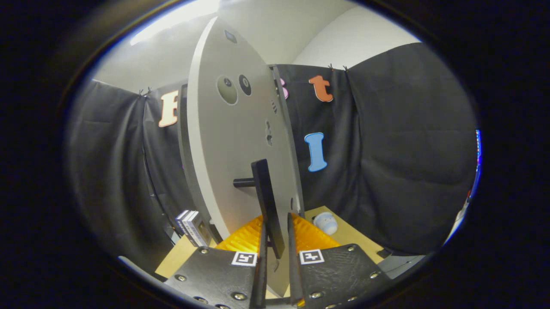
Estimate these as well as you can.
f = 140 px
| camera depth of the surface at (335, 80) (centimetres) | 97 |
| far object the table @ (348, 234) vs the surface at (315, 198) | surface at (315, 198) |
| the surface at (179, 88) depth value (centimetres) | 37 |
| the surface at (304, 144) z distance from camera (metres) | 0.97 |
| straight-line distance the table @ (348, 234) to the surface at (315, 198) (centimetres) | 49 |
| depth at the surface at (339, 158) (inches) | 41 |
